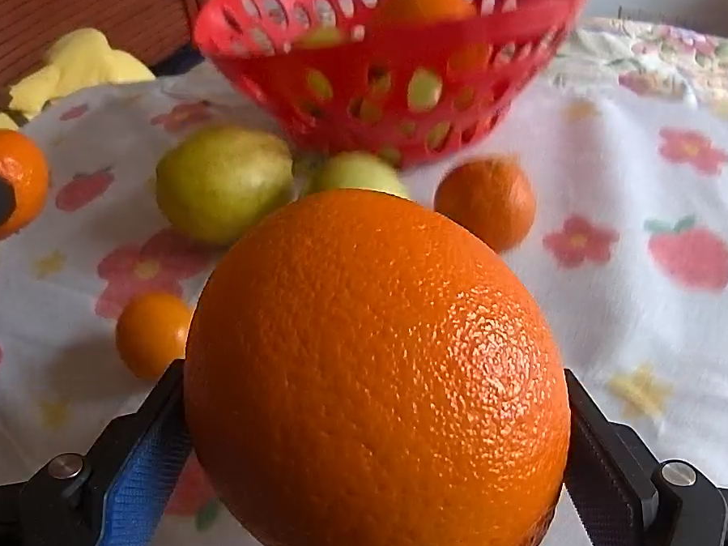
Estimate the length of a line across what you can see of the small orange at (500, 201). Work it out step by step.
Actual size ≈ 4.2 cm
Endpoints: (452, 169), (532, 223)
Apparent size = √((532 - 452)² + (223 - 169)²) = 97 px
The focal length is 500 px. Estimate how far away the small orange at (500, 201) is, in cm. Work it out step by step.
Distance from the camera = focal length × actual size / apparent size = 500 × 4.2 / 97 = 21.6 cm
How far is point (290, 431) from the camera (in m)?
0.067
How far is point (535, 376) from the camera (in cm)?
7.8
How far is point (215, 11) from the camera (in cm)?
29.2
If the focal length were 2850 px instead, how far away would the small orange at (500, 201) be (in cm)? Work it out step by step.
Distance from the camera = focal length × actual size / apparent size = 2850 × 4.2 / 97 = 123.4 cm
